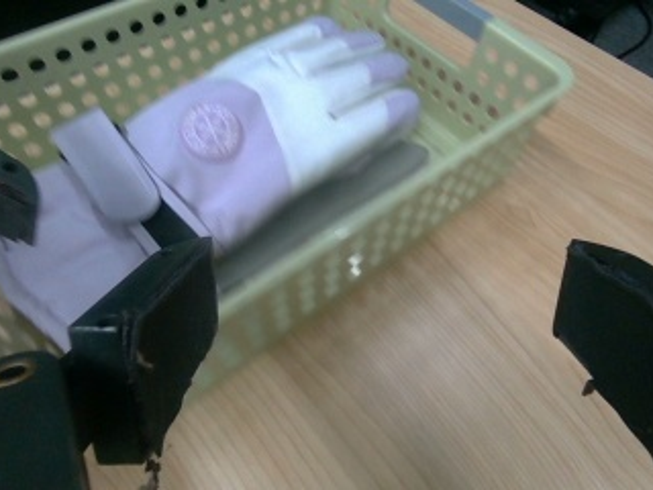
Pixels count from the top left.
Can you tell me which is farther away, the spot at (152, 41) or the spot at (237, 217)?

I'd go with the spot at (152, 41).

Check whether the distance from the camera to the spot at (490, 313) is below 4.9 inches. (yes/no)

No

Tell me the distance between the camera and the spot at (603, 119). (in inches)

The depth is 12.6 inches.

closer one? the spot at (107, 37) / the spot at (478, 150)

I'd say the spot at (478, 150).

